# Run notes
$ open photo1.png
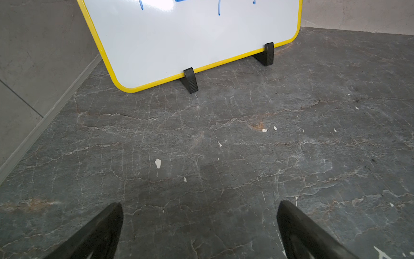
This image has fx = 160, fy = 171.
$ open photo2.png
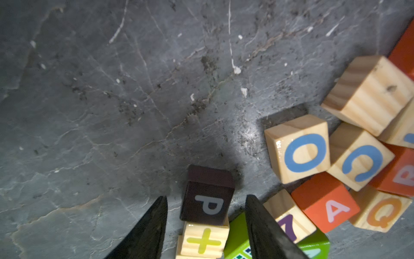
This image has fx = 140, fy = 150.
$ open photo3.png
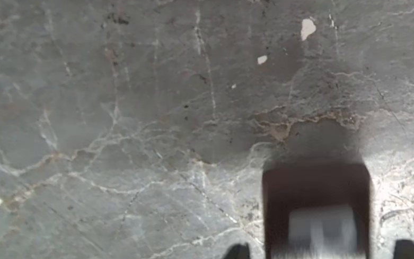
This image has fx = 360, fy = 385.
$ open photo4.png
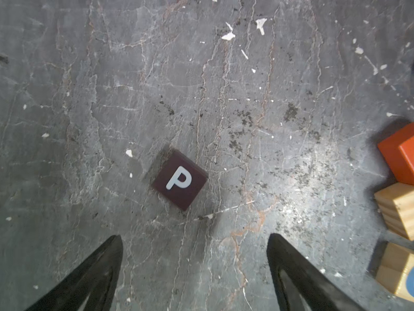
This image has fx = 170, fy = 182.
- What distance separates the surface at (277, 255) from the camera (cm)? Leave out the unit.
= 9
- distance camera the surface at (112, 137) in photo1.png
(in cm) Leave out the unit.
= 18
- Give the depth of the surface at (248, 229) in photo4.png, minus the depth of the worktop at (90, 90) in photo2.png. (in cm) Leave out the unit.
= 6
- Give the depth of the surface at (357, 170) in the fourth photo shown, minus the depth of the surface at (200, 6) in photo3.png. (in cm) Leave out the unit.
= 3
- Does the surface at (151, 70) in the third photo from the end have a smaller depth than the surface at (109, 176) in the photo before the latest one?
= Yes
